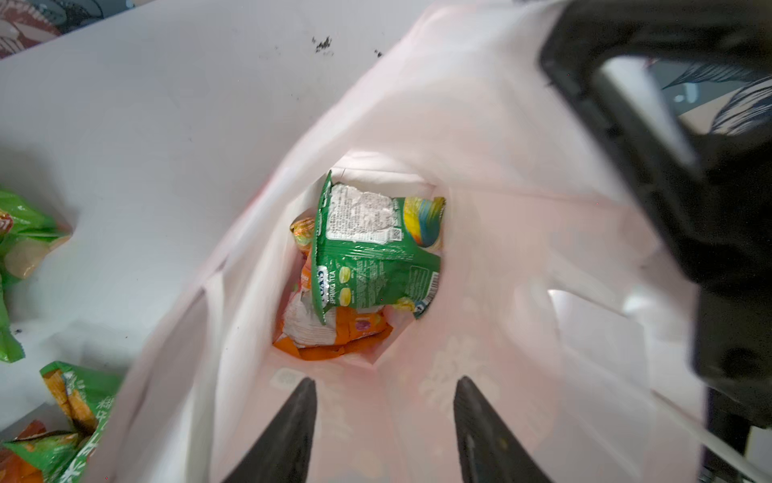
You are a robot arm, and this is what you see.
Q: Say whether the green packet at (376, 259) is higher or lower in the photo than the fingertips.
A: The green packet at (376, 259) is higher in the photo.
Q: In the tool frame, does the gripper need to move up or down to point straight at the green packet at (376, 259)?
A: For pointing at the green packet at (376, 259), the required vertical shift in the gripper frame is down.
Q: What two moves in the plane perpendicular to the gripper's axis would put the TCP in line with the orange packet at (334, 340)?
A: It's 0.05m left and 0.14m down in the gripper's frame.
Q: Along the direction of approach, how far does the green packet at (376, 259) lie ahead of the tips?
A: The green packet at (376, 259) is 0.18m ahead.
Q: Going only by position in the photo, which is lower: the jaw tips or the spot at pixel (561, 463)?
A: In the photo, the spot at pixel (561, 463) appears lower than the jaw tips.
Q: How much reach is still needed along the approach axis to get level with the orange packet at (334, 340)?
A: The orange packet at (334, 340): 0.16m.
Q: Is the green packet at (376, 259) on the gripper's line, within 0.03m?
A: nope
